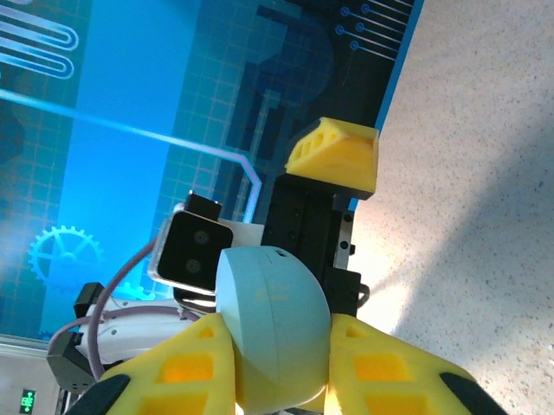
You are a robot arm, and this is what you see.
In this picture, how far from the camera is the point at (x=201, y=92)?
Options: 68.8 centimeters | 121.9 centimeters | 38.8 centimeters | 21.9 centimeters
68.8 centimeters

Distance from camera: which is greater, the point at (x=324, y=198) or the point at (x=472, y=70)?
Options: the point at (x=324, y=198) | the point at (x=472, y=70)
the point at (x=472, y=70)

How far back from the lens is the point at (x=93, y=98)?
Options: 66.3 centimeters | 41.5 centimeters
66.3 centimeters

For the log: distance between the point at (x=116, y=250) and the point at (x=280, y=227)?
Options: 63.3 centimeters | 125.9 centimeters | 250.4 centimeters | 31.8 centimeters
63.3 centimeters

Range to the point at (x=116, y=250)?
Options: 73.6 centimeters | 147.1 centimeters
73.6 centimeters

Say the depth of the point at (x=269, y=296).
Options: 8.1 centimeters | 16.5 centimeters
8.1 centimeters

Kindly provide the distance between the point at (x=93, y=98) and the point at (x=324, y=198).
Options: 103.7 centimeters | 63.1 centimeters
63.1 centimeters

